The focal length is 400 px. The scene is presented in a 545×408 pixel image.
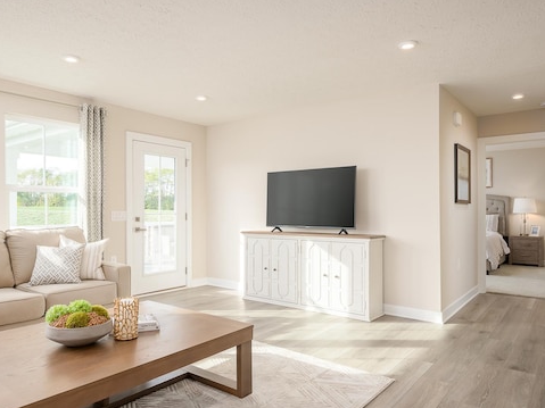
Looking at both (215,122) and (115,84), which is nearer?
(115,84)

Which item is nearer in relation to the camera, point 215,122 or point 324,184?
point 324,184

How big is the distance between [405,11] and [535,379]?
2584 millimetres

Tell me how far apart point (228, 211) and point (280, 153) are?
1.23m

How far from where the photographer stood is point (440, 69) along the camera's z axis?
12.5 feet

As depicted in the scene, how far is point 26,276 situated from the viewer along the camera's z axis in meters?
3.51

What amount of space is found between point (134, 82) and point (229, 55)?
1.24 meters

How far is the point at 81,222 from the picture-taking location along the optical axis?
449 cm

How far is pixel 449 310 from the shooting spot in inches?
174

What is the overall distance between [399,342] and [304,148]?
260 cm

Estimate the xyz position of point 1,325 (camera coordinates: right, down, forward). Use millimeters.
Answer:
(-2006, 902, 2850)

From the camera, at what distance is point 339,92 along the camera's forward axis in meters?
4.51

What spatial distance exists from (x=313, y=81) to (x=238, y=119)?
190 centimetres

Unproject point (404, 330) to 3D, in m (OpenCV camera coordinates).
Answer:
(1.24, 1.20, 3.86)

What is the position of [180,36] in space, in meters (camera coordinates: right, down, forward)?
(-0.70, -1.26, 3.01)

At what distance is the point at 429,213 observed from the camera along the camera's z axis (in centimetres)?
421

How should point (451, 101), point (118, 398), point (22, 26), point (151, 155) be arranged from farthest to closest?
point (151, 155), point (451, 101), point (22, 26), point (118, 398)

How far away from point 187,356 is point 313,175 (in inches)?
128

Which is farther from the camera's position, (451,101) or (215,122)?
(215,122)

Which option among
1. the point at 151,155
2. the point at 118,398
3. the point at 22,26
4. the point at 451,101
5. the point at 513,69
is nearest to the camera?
the point at 118,398

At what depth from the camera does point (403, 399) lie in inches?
95.6

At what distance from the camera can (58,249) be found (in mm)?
3584

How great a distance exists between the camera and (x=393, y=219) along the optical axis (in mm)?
4458
